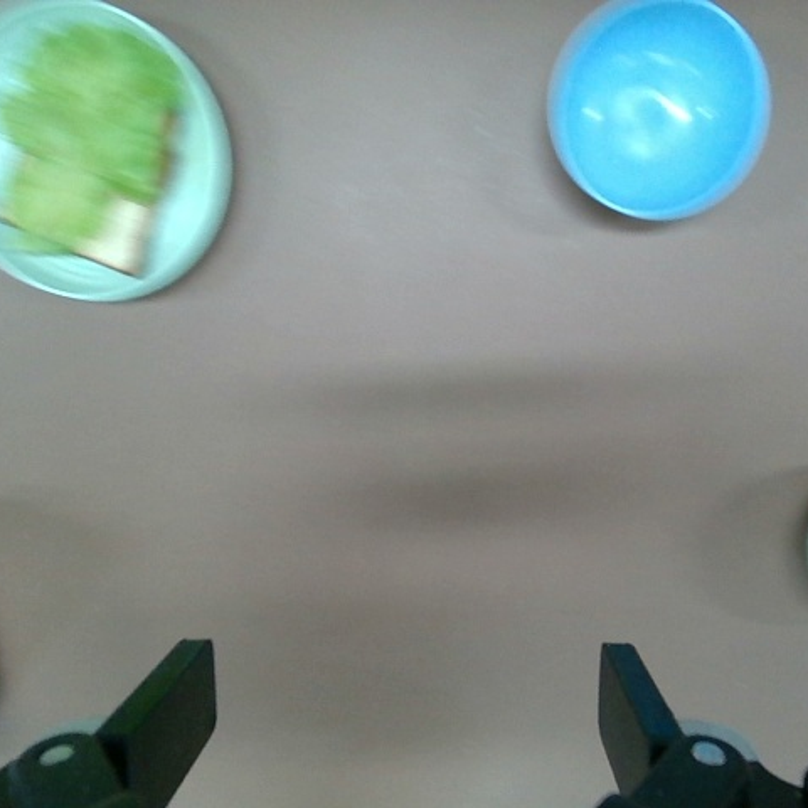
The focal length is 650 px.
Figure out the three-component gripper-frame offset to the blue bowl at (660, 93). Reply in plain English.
The move that takes the tool tip to the blue bowl at (660, 93), in its own frame, is 155 mm right, 256 mm up and 308 mm forward.
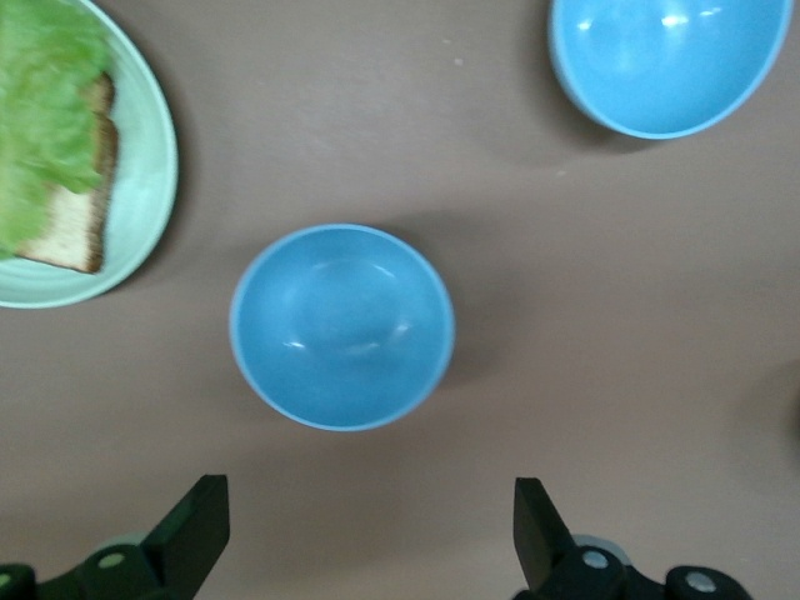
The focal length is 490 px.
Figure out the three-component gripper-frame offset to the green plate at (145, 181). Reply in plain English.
The move that takes the tool tip to the green plate, in its own frame, is 156 mm left, 129 mm up and 157 mm forward.
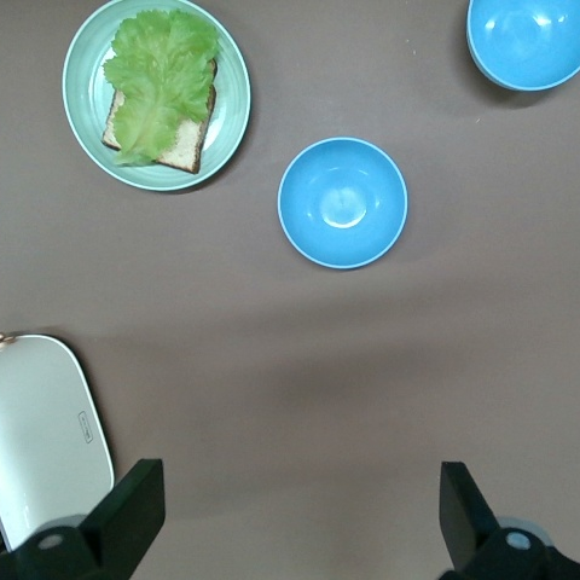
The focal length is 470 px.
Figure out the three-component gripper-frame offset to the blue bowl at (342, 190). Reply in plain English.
The move that takes the tool tip to the blue bowl at (342, 190), in its own frame, is 19 mm right, 147 mm up and 371 mm forward.
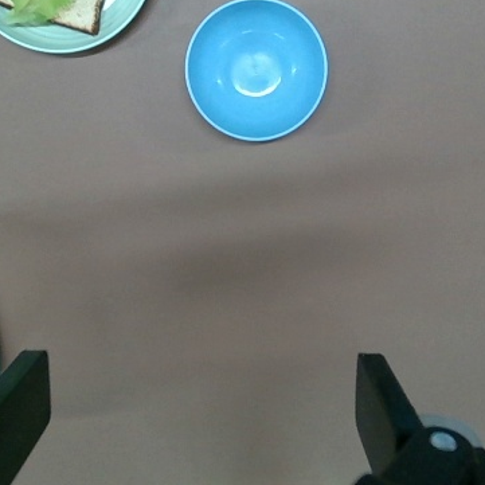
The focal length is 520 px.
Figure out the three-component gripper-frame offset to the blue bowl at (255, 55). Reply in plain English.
The move that takes the tool tip to the blue bowl at (255, 55), in its own frame, is 28 mm right, 144 mm up and 378 mm forward.
